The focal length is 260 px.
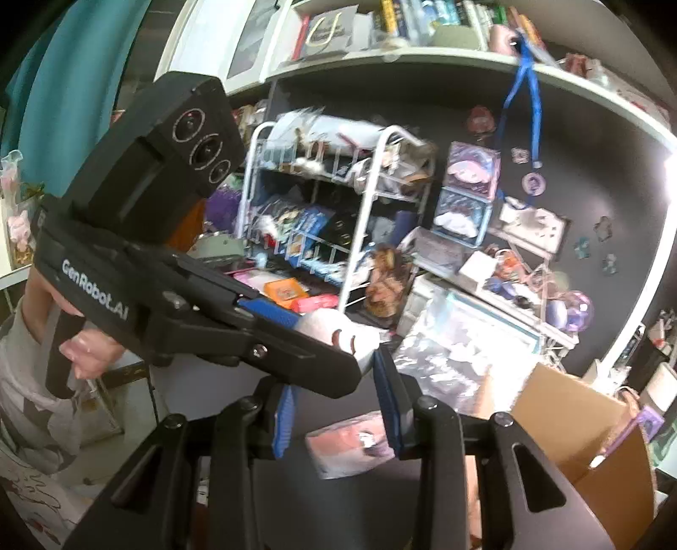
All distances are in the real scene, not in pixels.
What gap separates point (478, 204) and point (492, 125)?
172 millimetres

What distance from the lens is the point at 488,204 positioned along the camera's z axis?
0.38 metres

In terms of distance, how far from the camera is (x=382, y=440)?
0.26 metres

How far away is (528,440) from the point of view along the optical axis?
0.05 meters

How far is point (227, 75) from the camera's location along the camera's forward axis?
0.65 meters

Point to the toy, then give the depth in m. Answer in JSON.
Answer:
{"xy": [339, 332], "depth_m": 0.112}

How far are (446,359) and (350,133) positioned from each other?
0.40m

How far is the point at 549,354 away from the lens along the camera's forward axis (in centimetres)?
39.4

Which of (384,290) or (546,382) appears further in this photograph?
(384,290)

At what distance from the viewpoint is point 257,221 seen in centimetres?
60.6

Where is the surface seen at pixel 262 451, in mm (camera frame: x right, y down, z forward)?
(-23, 51, 66)

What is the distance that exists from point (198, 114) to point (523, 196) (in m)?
0.58

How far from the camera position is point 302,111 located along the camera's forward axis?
0.48 metres

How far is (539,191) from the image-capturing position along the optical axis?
1.298 feet

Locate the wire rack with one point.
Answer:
(330,212)

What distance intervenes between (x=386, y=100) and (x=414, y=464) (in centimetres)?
74.1

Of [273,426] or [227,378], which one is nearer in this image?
[273,426]

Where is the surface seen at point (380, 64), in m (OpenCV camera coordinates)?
(0.081, -0.415, 0.351)

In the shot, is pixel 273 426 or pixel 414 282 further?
pixel 414 282
